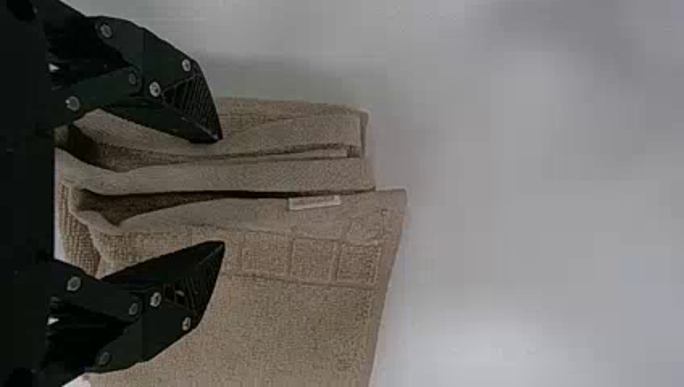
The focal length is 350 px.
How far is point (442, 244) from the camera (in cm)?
25.9
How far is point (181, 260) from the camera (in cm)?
15.9
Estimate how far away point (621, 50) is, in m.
0.237
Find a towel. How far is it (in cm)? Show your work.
Pixel: (270, 191)
Endpoints: (63, 244), (397, 240)
Size in pixels = sqrt((397 - 63)**2 + (244 - 240)**2) = 334 px
Real size ~ 20.2 cm
Distance from the camera = focal length * real size / size in pixels = 350 * 20.2 / 334 = 21.2 cm
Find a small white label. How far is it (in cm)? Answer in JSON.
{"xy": [300, 203], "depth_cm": 20.3}
